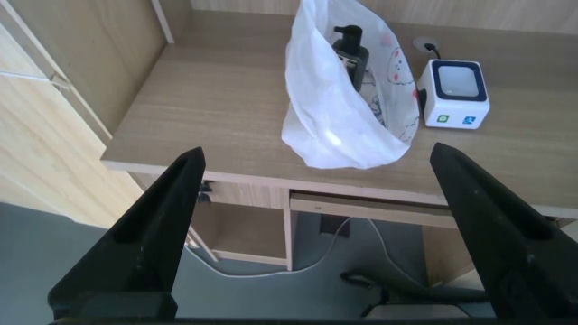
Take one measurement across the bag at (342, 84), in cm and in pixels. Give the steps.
Actual span ≈ 21.2 cm
Opposite edges: (286, 84), (414, 84)
Apparent span = 414 - 286 = 128 px
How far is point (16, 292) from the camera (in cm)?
100.1
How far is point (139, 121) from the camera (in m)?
0.514
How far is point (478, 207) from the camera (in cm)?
9.9
